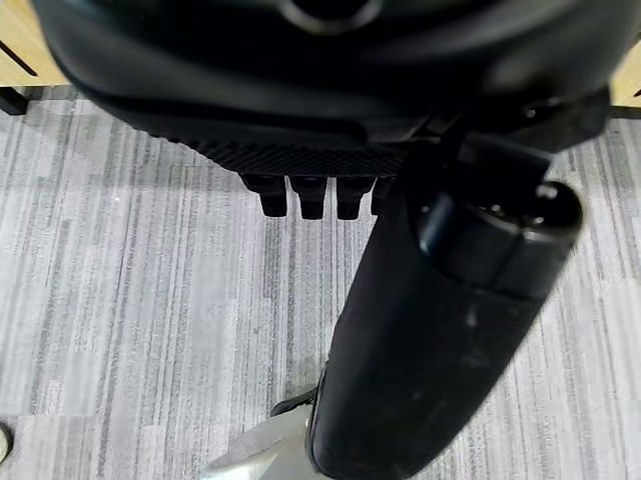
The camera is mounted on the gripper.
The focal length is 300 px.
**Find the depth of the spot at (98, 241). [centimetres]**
About 60.5 cm.

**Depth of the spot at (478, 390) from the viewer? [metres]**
About 0.065 m.

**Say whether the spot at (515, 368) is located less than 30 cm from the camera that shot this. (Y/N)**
N.

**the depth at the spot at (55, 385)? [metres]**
About 0.547 m.

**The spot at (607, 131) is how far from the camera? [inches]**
About 28.9 in.

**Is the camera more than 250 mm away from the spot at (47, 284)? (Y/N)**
Y.

